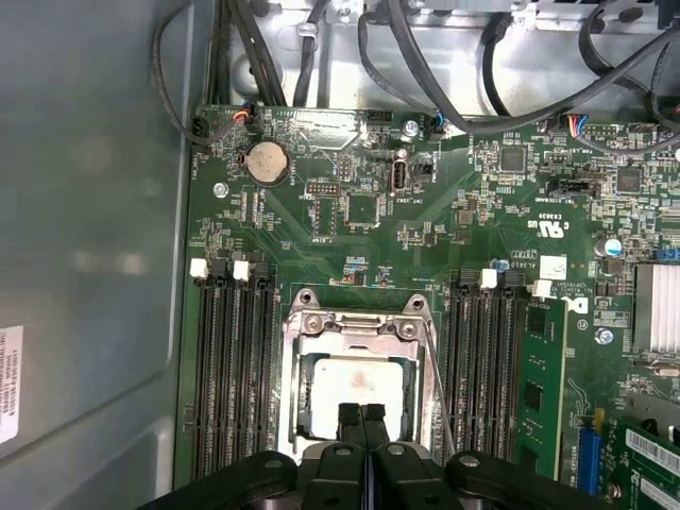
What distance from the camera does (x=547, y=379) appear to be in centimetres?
18.1

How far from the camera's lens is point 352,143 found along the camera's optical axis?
21.3 cm

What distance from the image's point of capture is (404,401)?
0.20 m

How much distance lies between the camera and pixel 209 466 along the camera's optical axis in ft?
0.69

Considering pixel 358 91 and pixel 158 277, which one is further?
pixel 358 91

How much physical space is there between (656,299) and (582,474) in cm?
9.2

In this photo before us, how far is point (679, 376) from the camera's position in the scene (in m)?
0.20

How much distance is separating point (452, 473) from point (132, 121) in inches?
6.39

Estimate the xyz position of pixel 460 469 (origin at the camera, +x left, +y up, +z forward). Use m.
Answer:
(-0.031, -0.052, 0.104)

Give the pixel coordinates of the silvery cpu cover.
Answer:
(356,326)

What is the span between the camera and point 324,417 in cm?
20.2

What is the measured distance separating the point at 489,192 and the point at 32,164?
0.610 feet

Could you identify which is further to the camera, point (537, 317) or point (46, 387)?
point (537, 317)

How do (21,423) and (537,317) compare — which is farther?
(537,317)

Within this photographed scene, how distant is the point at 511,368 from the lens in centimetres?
20.4

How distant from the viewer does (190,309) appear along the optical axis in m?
0.21

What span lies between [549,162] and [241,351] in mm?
180

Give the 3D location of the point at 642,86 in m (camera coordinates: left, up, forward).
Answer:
(-0.147, 0.084, 0.201)
